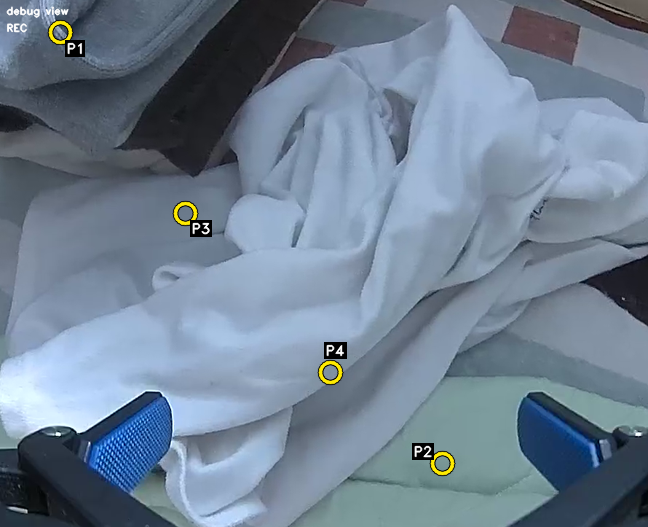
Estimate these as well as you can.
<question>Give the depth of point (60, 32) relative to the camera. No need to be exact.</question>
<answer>about 23 centimetres</answer>
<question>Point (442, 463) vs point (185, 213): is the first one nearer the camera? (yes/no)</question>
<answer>yes</answer>
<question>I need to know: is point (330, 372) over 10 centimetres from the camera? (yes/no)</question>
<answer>yes</answer>
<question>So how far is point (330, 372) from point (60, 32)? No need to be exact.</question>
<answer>about 23 centimetres</answer>
